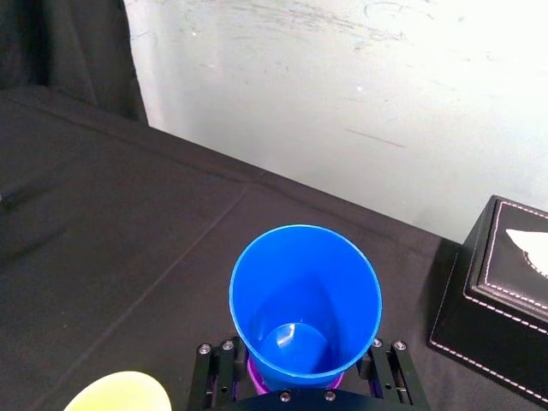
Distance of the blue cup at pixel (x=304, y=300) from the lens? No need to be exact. 18 cm
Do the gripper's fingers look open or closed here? At least partly open
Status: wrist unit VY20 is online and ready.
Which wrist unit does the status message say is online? The status message says wrist unit VY20 is online.
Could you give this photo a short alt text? A robot gripper's view of a blue cup on dark fabric, with a black tissue box off to the right.
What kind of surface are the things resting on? A dark cloth-covered surface
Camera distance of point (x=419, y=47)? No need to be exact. 53 cm
